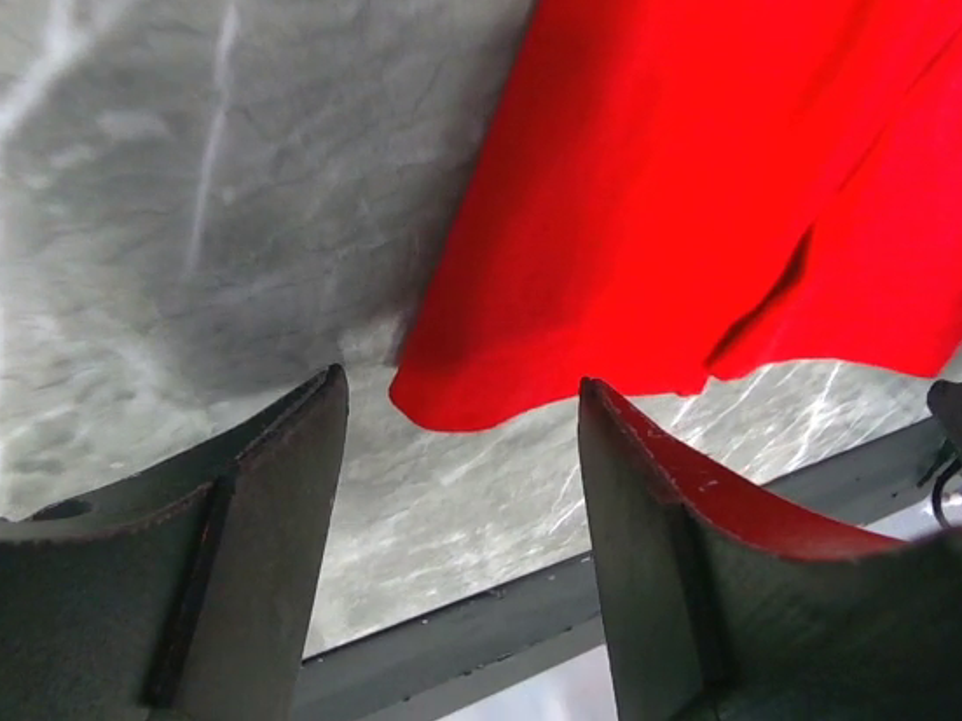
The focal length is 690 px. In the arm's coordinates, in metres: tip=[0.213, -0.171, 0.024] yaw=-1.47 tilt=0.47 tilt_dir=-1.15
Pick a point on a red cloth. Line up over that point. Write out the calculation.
Red cloth: at (767, 145)
Where the gripper would land: (447, 366)
Offset right in the picture ≈ 0.080 m
Offset up in the picture ≈ 0.038 m
Picture right, in the arm's axes = (cos(yaw), sin(yaw)) = (cos(-1.47), sin(-1.47)) = (0.101, -0.995)
Picture up, in the arm's axes = (-sin(yaw), cos(yaw)) = (0.995, 0.101)
Move = offset right · picture right + offset up · picture up = 0.080 · (0.101, -0.995) + 0.038 · (0.995, 0.101) = (0.046, -0.076) m
Target = tip + move = (0.213, -0.171) + (0.046, -0.076) = (0.259, -0.247) m
Distance to move = √(0.046² + (-0.076)²) = 0.089 m
Lined up before the move (within 0.02 m)? 0.089 ≥ 0.02, so no
